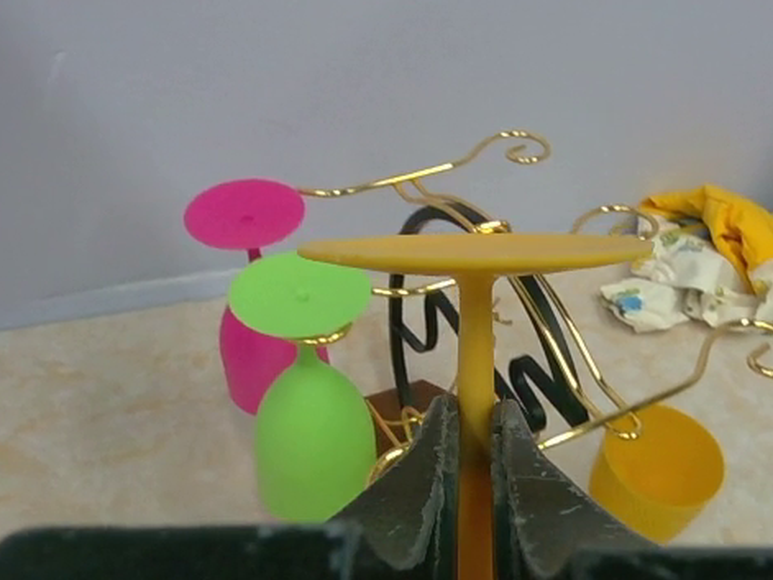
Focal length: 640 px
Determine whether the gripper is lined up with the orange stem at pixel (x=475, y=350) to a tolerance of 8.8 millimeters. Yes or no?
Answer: no
